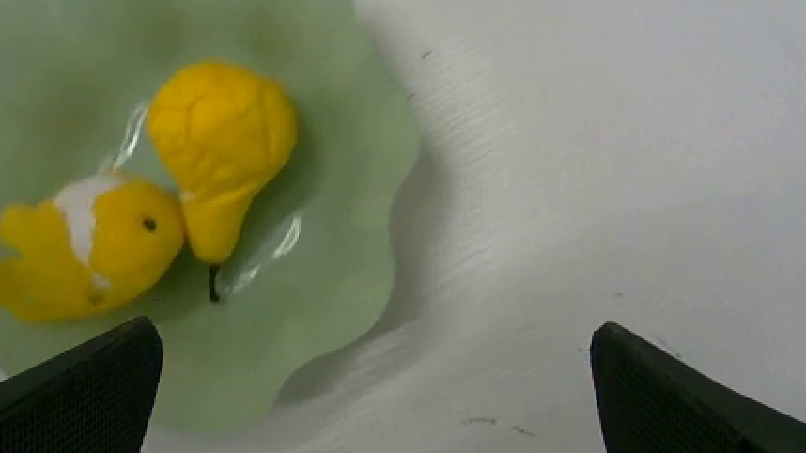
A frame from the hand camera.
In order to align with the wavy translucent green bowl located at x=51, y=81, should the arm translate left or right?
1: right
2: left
2
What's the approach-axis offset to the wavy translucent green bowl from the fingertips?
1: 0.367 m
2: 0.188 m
2
